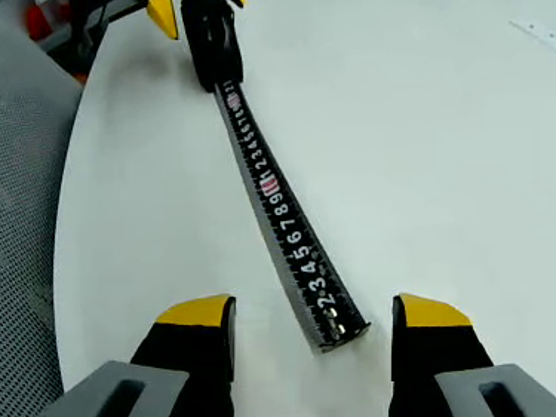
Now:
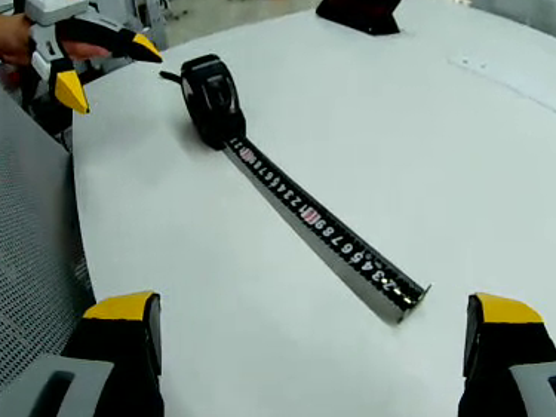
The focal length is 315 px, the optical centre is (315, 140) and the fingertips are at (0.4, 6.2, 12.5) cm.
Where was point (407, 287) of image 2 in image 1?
[346, 312]
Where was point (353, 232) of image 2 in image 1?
[306, 218]
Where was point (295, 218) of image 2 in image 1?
[253, 185]
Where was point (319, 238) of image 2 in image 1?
[268, 216]
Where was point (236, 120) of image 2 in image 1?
[231, 61]
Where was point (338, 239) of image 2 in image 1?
[288, 223]
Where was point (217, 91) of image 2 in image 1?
[206, 27]
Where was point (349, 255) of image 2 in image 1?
[292, 247]
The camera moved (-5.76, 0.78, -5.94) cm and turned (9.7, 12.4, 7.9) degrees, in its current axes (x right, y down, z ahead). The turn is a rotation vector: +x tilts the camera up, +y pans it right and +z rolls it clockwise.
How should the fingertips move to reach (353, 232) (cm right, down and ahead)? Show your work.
In image 1: (306, 218)
Lens distortion: small
Without the rotation = (306, 218) rotated by (-9.7, -12.4, -7.9) degrees = (250, 286)
Shift in x = 250 - 353 = -103 px
Pixels from centre = 250 - 315 = -65 px
Depth = (focal length * move right - pixels from centre * move ahead) / shift = (315 * (-5.76) - (-65) * (-5.94)) / (-103) = (-1814.4 - 386.1) / (-103) = -2200.5 / (-103) = 21.4 cm
Right of the camera ~ 2.7 cm
Down from the camera ~ 6.5 cm
Offset = (right, down, depth) - fingertips = (2.7, 6.5, 21.4) - (0.4, 6.2, 12.5) = (2.3, 0.3, 8.9) cm
Between the fingers? no
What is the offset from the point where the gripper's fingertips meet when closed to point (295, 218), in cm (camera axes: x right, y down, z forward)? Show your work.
In image 1: (253, 185)
Lens distortion: small
Without the rotation = (253, 185) rotated by (-9.7, -12.4, -7.9) degrees = (185, 261)
Shift in x = 185 - 295 = -110 px
Pixels from centre = 185 - 315 = -130 px
Depth = (focal length * move right - pixels from centre * move ahead) / shift = (315 * (-5.76) - (-130) * (-5.94)) / (-110) = (-1814.4 - 772.2) / (-110) = -2586.6 / (-110) = 23.5 cm
Right of the camera ~ -1.5 cm
Down from the camera ~ 6.0 cm
Offset = (right, down, depth) - fingertips = (-1.5, 6.0, 23.5) - (0.4, 6.2, 12.5) = (-1.9, -0.2, 11.0) cm
Between the fingers? no
